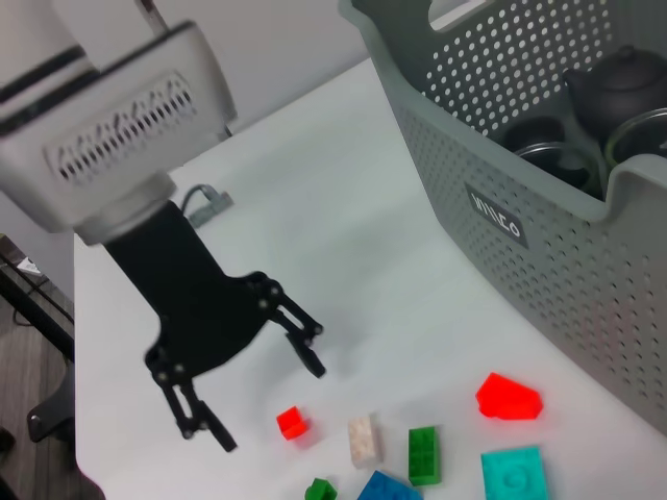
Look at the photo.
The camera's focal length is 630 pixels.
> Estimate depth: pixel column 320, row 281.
52.2cm
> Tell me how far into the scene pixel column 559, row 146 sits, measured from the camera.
46.4cm
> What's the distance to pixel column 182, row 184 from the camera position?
74.9cm
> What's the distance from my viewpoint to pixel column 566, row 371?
37.5cm
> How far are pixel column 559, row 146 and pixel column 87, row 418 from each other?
42.8cm
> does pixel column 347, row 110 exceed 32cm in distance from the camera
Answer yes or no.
Yes
